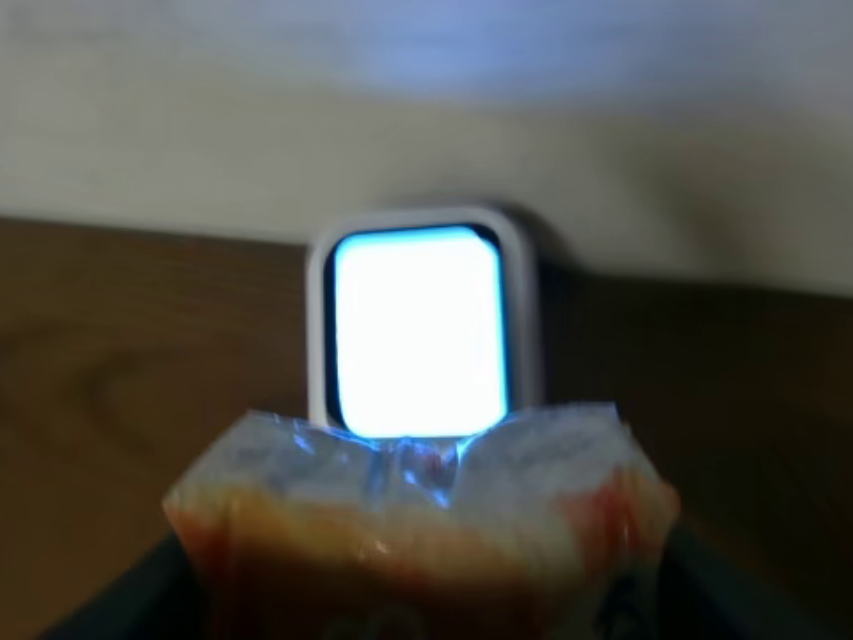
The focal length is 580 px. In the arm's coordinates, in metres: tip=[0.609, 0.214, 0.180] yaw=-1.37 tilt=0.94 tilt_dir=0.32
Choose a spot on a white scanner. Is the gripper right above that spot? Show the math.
White scanner: at (418, 329)
Spot straight below the gripper: (407, 529)
Error right in the picture ≈ -0.012 m
Error up in the picture ≈ 0.084 m
Picture right, in the arm's axes = (cos(yaw), sin(yaw)) = (cos(-1.37), sin(-1.37)) = (0.199, -0.980)
Picture up, in the arm's axes = (-sin(yaw), cos(yaw)) = (0.980, 0.199)
Move = error right × picture right + error up × picture up = -0.012 × (0.199, -0.980) + 0.084 × (0.980, 0.199) = (0.080, 0.028) m
New position = tip + move = (0.609, 0.214) + (0.080, 0.028) = (0.689, 0.242) m
Length of the move = √(0.080² + 0.028²) = 0.085 m
Lined up (within 0.02 m)? 0.085 ≥ 0.02, so no
